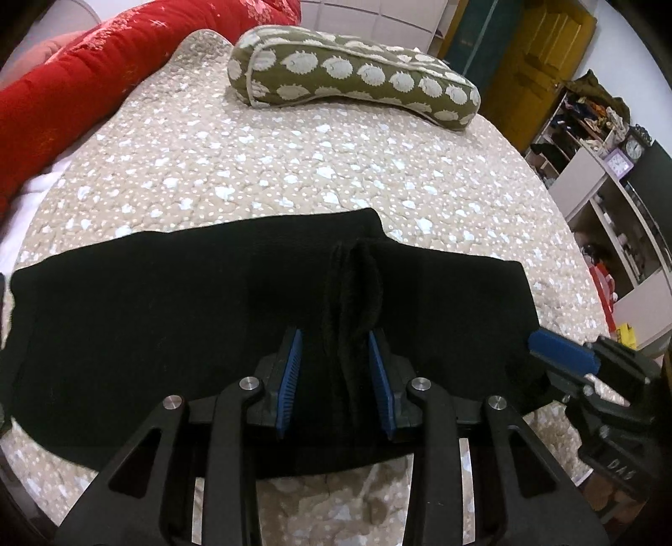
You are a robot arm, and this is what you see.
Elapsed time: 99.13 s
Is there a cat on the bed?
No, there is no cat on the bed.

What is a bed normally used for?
Sleeping or resting

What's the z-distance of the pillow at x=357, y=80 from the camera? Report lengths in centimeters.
27.9 cm.

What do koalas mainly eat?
Koalas mainly eat eucalyptus leaves.

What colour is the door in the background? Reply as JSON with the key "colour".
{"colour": "brown"}

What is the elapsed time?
99.13 s

